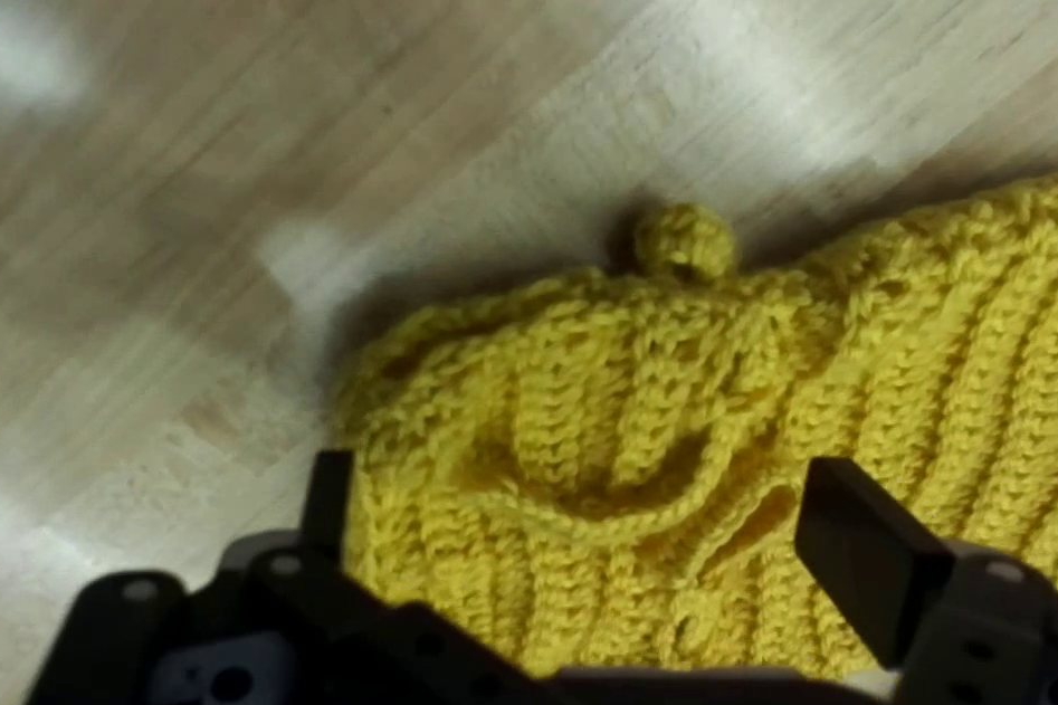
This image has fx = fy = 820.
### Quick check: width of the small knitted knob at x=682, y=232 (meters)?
0.022 m

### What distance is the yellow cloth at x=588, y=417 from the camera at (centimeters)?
19.1 cm

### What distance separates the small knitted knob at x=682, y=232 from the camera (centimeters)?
17.5 cm

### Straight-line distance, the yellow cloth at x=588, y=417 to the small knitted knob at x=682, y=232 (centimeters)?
4.6 cm

